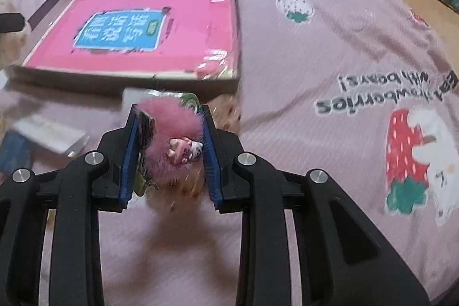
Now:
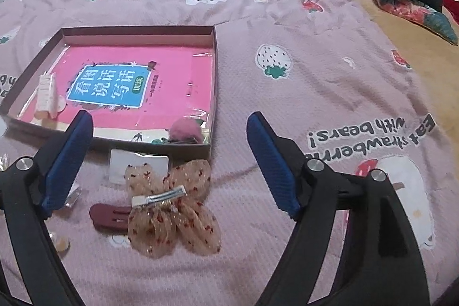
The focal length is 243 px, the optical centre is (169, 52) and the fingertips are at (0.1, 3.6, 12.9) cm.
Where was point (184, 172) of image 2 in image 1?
[213, 107]
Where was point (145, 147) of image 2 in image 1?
[164, 83]
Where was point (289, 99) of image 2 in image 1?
[314, 43]
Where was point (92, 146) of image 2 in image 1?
[103, 90]
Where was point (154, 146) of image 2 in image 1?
[174, 82]
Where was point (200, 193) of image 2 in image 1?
[233, 130]
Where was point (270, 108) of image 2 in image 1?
[296, 50]
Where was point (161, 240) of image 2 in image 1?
[187, 193]
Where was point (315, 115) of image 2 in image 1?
[342, 60]
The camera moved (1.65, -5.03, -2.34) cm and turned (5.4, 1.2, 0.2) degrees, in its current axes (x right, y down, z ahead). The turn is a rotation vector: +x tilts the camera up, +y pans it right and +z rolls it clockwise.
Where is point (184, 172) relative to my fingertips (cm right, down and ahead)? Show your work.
Match in image 1: (213, 107)
Lens distortion: too large to triangulate
Depth ≈ 20.4 cm
Right of the camera ≈ 1.4 cm
Down from the camera ≈ 11.0 cm
Offset = (right, down, depth) − fingertips = (1.4, 11.0, 20.4) − (0.1, 3.6, 12.9) = (1.3, 7.4, 7.5) cm
Would the fingertips close on that exact spot? no
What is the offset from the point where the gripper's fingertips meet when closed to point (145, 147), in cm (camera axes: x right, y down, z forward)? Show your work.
Match in image 1: (164, 83)
Lens distortion: too large to triangulate
Depth ≈ 24.0 cm
Right of the camera ≈ -2.6 cm
Down from the camera ≈ 9.9 cm
Offset = (right, down, depth) − fingertips = (-2.6, 9.9, 24.0) − (0.1, 3.6, 12.9) = (-2.7, 6.3, 11.1) cm
Would the fingertips close on that exact spot? no
